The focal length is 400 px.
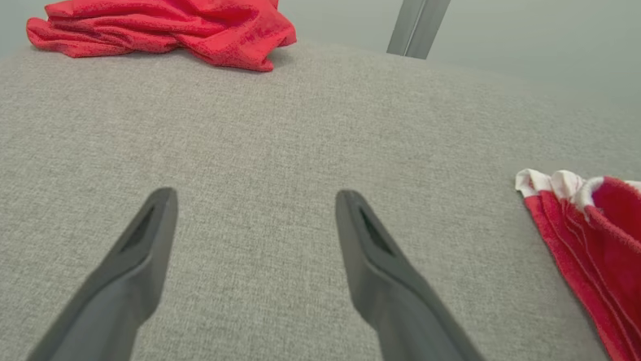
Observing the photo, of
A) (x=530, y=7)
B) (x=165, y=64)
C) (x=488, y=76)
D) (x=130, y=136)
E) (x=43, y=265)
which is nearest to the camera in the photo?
(x=43, y=265)

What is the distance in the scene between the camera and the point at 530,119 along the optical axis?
0.361 m

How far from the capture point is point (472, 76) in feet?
1.391

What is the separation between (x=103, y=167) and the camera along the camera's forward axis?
0.702 feet

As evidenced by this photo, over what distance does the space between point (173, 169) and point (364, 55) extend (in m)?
0.264

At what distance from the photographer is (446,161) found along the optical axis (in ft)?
0.926

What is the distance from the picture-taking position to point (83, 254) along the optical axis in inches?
6.74

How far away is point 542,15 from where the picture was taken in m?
0.713

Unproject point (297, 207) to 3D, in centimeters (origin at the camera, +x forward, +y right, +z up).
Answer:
(22.2, -1.3, -1.5)

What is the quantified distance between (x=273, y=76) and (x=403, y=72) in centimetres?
13.2

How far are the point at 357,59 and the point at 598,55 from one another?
0.557 m

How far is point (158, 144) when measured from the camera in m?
0.237

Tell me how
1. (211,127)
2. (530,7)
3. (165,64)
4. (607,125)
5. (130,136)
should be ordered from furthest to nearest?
1. (530,7)
2. (607,125)
3. (165,64)
4. (211,127)
5. (130,136)

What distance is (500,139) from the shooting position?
31.9 centimetres

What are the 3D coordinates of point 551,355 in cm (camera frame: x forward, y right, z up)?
(19.3, 10.1, -7.7)

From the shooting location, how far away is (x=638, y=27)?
721mm

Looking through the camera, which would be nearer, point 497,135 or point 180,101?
point 180,101

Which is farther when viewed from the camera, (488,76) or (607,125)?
(488,76)

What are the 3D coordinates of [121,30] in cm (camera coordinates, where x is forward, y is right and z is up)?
(30.7, -16.4, 12.6)

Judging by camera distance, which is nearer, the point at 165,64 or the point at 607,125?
the point at 165,64

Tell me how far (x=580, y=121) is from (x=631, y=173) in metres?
0.073

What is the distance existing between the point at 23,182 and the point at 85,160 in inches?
1.38

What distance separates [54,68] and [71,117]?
85 millimetres
